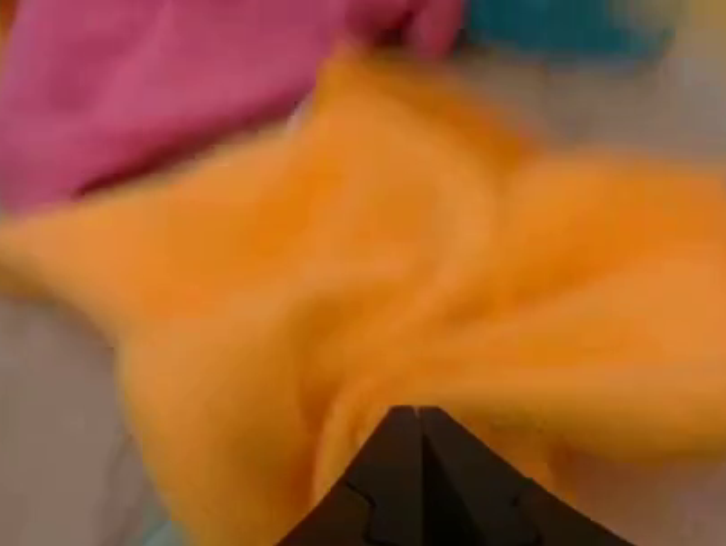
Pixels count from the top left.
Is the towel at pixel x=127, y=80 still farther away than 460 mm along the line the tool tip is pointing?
No
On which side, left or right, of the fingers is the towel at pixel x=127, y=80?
Pretty sure it's left.
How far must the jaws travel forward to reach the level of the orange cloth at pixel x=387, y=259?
The orange cloth at pixel x=387, y=259 is 7.2 cm ahead.
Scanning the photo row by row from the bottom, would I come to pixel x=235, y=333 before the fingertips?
No.
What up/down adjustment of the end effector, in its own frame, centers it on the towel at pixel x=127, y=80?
It's 6.8 cm up in the gripper's frame.
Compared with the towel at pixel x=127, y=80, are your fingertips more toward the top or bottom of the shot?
The fingertips are closer to the bottom edge than the towel at pixel x=127, y=80.
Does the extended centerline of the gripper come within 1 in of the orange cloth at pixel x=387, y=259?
Yes
